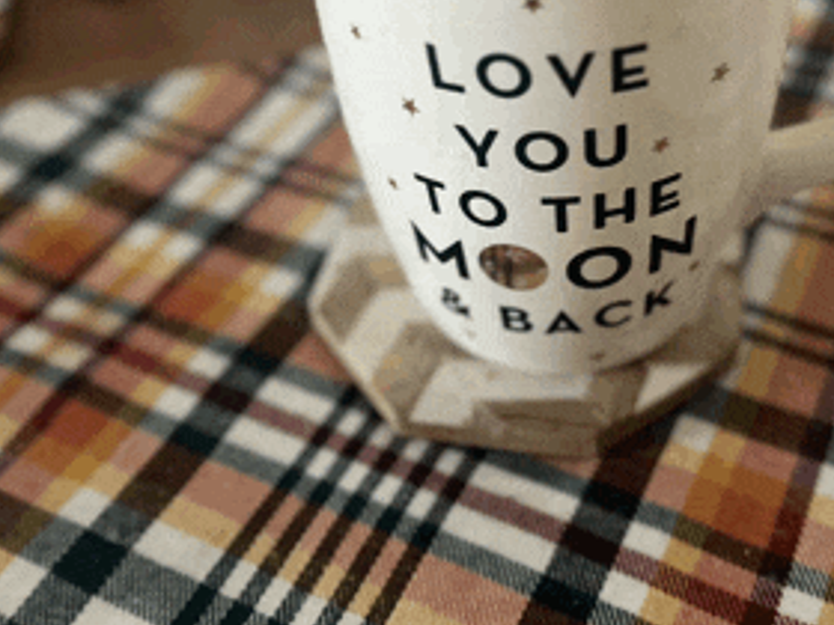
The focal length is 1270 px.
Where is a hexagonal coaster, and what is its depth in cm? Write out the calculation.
Position in the image: (492, 388)
Edges: (317, 328), (707, 382)
Size in the image = √((707 - 317)² + (382 - 328)²) = 394 px
Actual size ≈ 8.3 cm
Depth = focal length · actual size / size in the image = 1270 · 8.3 / 394 = 26.8 cm
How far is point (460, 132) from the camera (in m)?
0.217
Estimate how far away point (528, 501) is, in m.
0.254
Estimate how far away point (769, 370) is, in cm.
27.5
